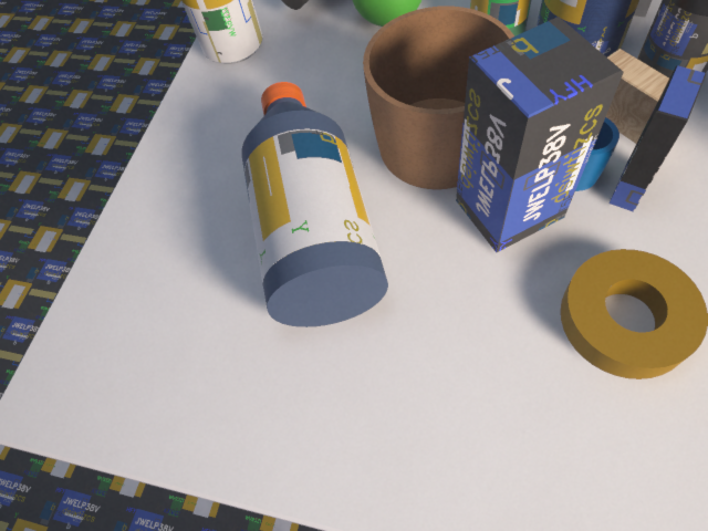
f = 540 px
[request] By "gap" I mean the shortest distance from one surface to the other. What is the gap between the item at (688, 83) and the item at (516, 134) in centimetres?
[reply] 3.1 cm
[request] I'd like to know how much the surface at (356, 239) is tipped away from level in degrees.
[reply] 42 degrees
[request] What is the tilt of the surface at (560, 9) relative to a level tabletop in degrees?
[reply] 90 degrees
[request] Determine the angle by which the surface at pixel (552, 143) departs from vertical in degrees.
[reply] 0 degrees
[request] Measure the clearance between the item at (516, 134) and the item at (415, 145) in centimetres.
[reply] 0.4 cm
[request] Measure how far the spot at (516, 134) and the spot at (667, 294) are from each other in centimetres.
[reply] 13.1 cm
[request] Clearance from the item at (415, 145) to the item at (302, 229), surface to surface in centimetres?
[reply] 2.1 cm
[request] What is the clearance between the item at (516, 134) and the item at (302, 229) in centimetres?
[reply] 6.2 cm
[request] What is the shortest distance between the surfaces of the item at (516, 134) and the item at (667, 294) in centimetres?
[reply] 3.8 cm
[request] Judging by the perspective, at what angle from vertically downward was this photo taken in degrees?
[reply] 30 degrees
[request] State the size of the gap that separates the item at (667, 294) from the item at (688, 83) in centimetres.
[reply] 4.0 cm
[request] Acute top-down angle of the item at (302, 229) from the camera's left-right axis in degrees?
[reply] 77 degrees
